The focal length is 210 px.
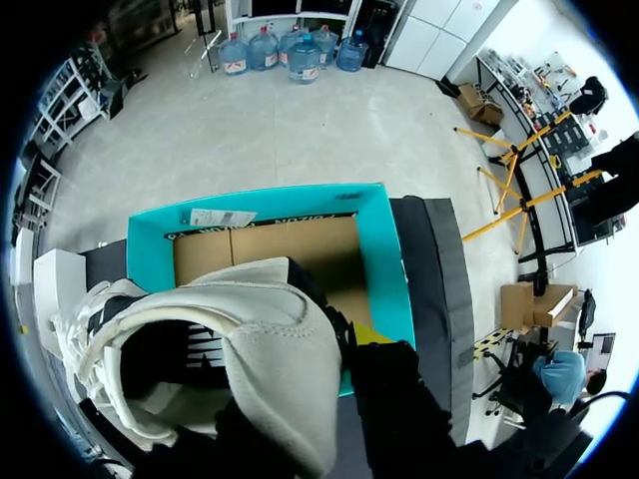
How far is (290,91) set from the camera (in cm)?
139.7

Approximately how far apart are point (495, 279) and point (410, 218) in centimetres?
158.5

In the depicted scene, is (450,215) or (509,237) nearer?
(450,215)

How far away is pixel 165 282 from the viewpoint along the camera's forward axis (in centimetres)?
29.3

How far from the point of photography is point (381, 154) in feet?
4.620

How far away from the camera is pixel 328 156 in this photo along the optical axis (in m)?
1.322

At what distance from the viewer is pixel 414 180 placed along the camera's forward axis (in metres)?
1.419

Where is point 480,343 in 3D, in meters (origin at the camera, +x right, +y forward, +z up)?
(1.203, 1.278, -0.809)

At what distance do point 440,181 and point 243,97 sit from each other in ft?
5.836

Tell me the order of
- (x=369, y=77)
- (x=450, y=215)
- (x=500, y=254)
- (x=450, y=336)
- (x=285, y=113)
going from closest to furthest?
(x=450, y=336) → (x=450, y=215) → (x=285, y=113) → (x=500, y=254) → (x=369, y=77)

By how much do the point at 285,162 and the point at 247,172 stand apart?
254 mm

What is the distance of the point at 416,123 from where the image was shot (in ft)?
5.184

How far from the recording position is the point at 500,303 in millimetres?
1387

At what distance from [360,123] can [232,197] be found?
1.534 metres

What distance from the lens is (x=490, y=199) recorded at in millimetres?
1582

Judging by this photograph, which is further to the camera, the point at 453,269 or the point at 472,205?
the point at 472,205

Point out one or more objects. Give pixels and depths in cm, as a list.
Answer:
- open teal shoebox (388,269): 30.5 cm

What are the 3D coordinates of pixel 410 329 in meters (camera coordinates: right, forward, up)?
(0.103, 0.255, -0.114)
